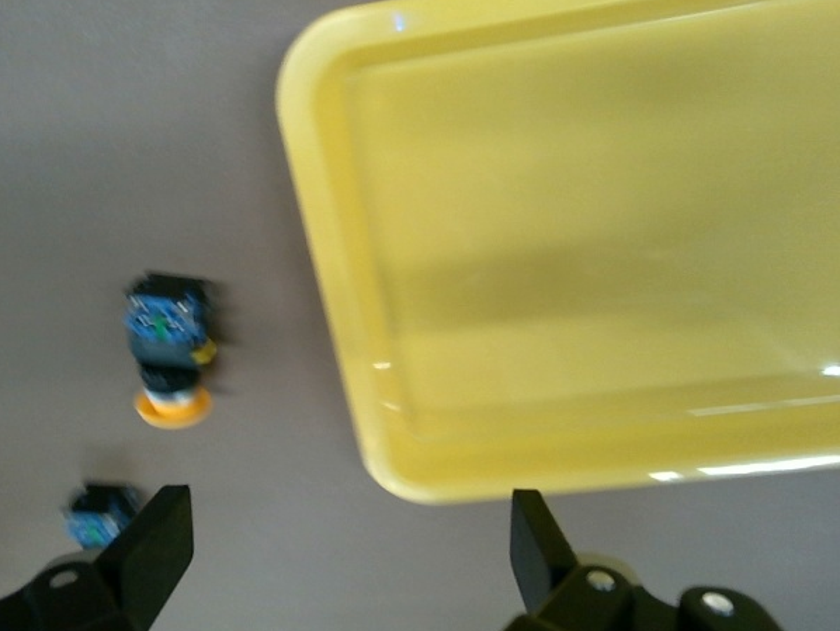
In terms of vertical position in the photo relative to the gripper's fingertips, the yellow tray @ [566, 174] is further up.
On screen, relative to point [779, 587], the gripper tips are higher.
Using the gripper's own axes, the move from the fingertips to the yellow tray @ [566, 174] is 9.4 cm to the right, 11.0 cm up and 10.8 cm forward.
